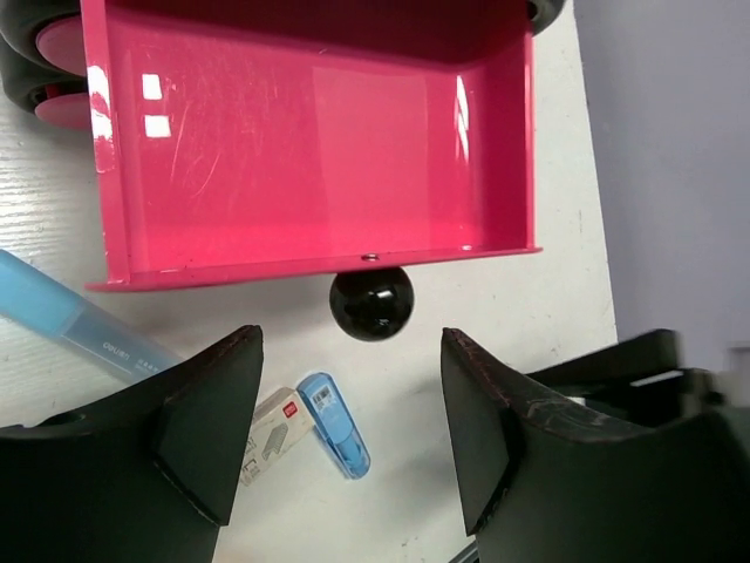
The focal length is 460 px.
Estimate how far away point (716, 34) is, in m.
0.484
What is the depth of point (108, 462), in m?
0.063
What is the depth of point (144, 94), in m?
0.136
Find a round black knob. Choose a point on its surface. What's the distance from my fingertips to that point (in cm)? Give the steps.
Where the fingertips would meet: at (349, 337), depth ~ 14.9 cm
Round black knob: at (370, 299), depth ~ 16.9 cm
Forward = object depth - fingertip depth = 16.9 - 14.9 = 2.0 cm
Right of the fingertips ~ 0.7 cm
Down from the fingertips ~ -1.2 cm
Total distance = sqrt(forward**2 + right**2 + down**2) = sqrt(2.0**2 + 0.7**2 + (-1.2)**2) = 2.4 cm
